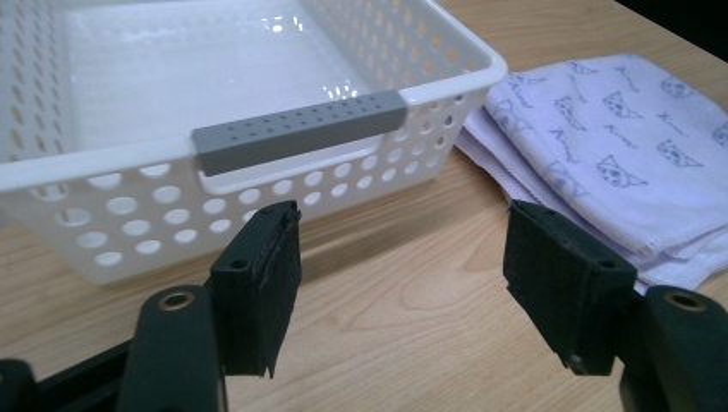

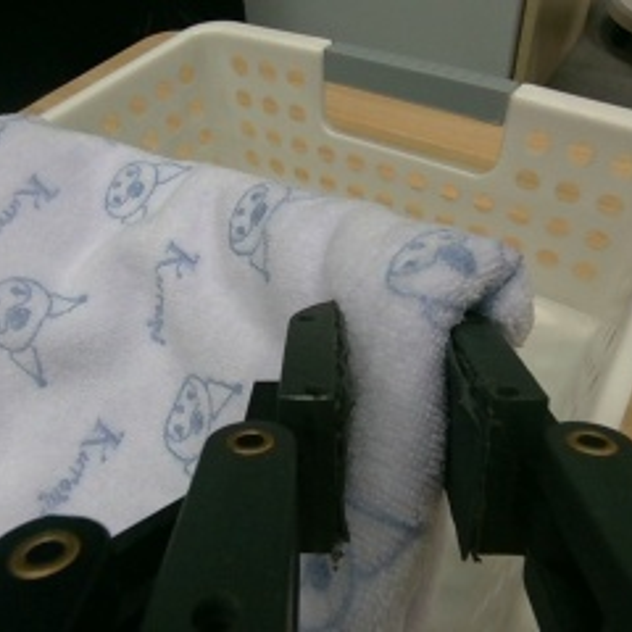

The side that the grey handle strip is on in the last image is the right.
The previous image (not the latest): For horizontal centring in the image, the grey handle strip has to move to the right.
